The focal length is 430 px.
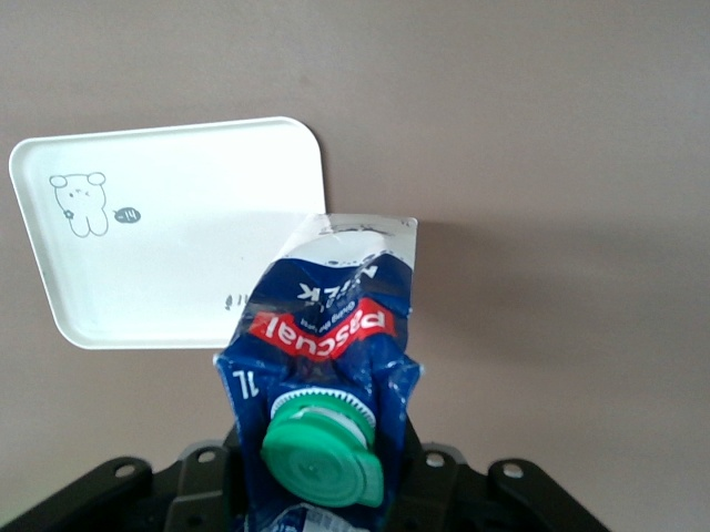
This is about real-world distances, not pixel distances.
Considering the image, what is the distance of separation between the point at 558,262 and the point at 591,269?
3.1 cm

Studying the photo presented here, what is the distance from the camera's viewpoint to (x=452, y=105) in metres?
0.366

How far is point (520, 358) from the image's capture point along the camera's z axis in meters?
0.426

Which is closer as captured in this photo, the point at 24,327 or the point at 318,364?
the point at 318,364

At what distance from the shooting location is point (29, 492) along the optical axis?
556 millimetres

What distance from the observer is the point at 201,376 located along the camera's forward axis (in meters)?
0.473

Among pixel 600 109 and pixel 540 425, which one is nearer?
pixel 600 109

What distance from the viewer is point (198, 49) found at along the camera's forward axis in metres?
0.375

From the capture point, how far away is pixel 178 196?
416 mm

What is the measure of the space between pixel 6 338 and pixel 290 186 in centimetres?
38.5

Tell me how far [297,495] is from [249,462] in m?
0.016

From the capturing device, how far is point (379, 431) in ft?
0.375

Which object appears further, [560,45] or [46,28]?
[46,28]

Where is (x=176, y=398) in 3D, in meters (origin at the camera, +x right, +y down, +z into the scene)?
(-0.206, 0.149, 0.486)

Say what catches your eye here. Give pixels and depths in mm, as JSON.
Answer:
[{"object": "tray", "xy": [178, 255], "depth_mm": 435}, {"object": "green cap", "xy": [321, 448], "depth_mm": 103}, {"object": "milk", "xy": [321, 320], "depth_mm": 129}]

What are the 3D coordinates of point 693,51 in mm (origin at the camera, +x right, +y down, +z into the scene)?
(264, -170, 335)

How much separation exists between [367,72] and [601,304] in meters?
0.302

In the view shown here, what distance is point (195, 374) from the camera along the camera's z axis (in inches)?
18.63
